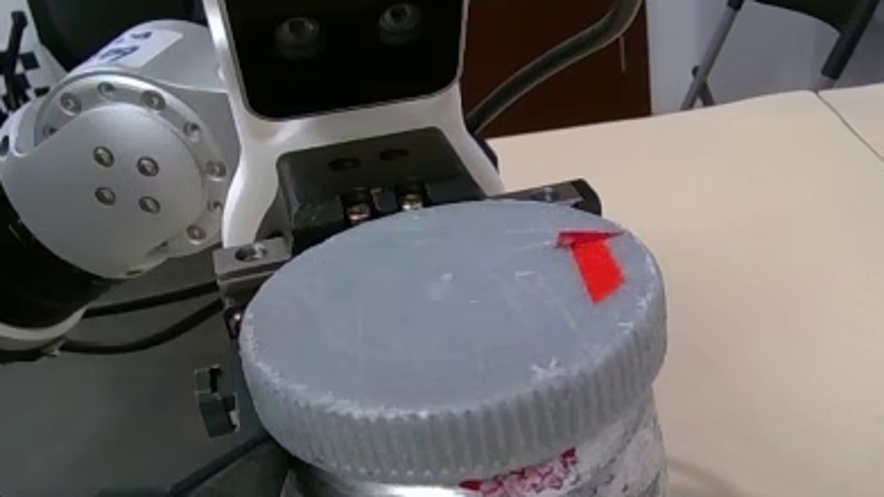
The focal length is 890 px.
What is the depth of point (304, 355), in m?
0.091
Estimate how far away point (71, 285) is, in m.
0.276
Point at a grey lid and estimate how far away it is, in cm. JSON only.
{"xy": [435, 349], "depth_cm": 8.8}
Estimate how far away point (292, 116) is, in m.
0.169
